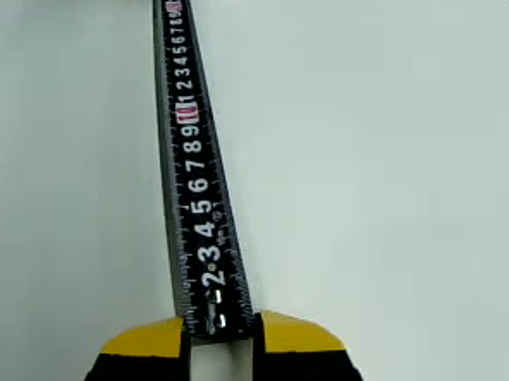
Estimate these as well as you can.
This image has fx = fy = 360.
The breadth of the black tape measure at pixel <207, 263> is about 24 millimeters.
